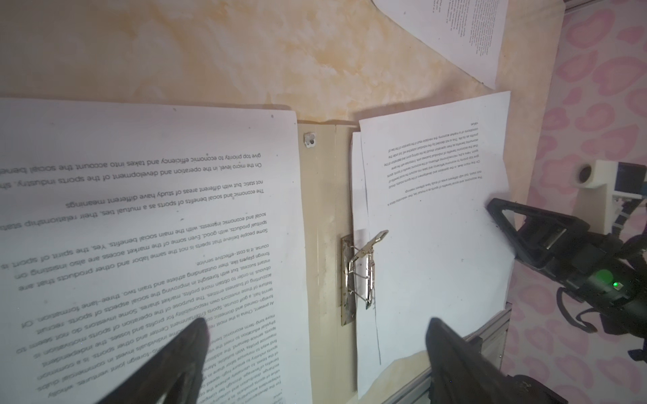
**How long is a straight line from the fingertips to the sheet at x=151, y=216?
A: 7.3 centimetres
B: 12.3 centimetres**
B

